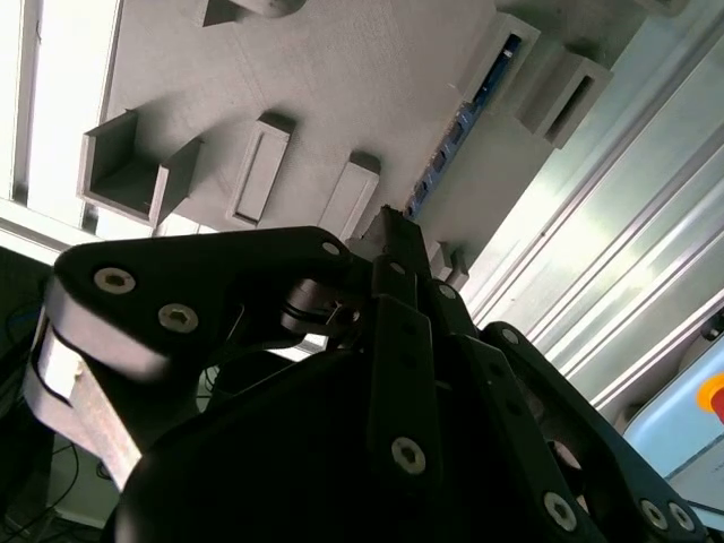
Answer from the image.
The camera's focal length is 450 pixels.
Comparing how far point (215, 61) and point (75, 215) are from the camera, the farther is point (75, 215).
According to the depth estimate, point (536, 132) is nineteen centimetres from the camera.
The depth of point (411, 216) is twenty-three centimetres.
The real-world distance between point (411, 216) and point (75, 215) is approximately twenty centimetres.
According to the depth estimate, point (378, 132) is twenty-two centimetres from the camera.
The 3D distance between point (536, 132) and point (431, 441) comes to seventeen centimetres.
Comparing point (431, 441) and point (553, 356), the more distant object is point (553, 356).
